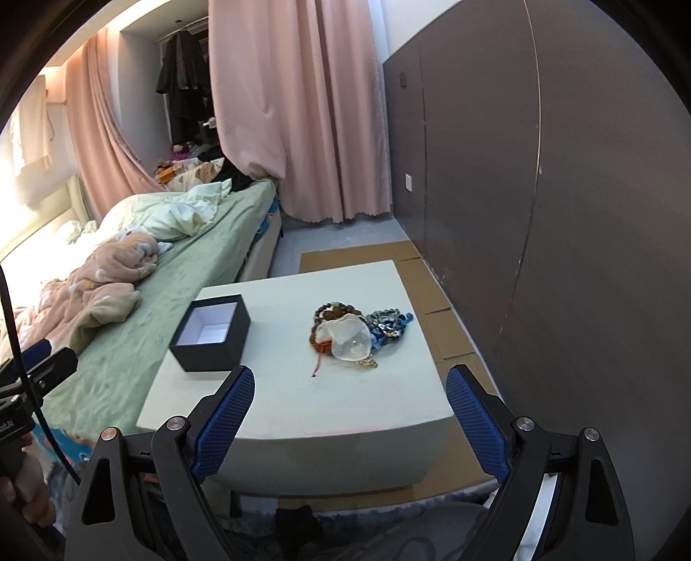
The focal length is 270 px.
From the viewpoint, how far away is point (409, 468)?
0.373m

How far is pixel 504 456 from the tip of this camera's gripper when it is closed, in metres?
0.085

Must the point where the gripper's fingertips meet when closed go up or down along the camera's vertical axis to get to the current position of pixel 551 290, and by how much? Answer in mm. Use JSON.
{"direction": "up", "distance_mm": 50}

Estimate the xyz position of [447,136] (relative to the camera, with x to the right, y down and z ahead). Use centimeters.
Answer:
(36.9, -60.5, 82.2)

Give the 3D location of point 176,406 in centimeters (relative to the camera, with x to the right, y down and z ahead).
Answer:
(-25.1, 16.0, 30.4)

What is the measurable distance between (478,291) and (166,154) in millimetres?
2884

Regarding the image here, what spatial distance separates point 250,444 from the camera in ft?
0.901

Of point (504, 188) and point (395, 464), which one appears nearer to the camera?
point (395, 464)

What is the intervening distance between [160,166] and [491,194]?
8.627 feet

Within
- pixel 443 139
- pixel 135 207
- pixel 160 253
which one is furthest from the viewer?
pixel 135 207

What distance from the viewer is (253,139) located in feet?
4.559

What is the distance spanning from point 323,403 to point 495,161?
0.724 metres

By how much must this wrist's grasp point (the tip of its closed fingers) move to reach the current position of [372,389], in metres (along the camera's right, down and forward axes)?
(0.028, 0.079, 0.187)

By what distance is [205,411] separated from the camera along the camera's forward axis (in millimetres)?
75

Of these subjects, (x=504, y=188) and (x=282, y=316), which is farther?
(x=504, y=188)

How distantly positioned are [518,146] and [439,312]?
28.84 inches

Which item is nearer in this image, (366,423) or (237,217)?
(366,423)

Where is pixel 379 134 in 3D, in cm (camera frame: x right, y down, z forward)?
(20.1, -108.4, 152.9)

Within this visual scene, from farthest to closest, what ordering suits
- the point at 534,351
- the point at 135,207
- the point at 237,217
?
the point at 135,207 > the point at 237,217 > the point at 534,351

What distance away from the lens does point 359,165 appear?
5.369 feet

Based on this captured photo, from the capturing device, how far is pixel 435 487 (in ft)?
1.727

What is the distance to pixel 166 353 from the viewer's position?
1.319ft

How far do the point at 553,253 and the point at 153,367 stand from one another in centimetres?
82.5

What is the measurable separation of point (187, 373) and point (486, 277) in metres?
0.830

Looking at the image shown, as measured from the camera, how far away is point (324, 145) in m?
1.496

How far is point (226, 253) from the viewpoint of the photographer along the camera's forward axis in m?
0.770

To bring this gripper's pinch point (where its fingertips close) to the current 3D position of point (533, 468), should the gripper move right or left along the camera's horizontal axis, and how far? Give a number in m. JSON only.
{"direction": "right", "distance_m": 0.049}
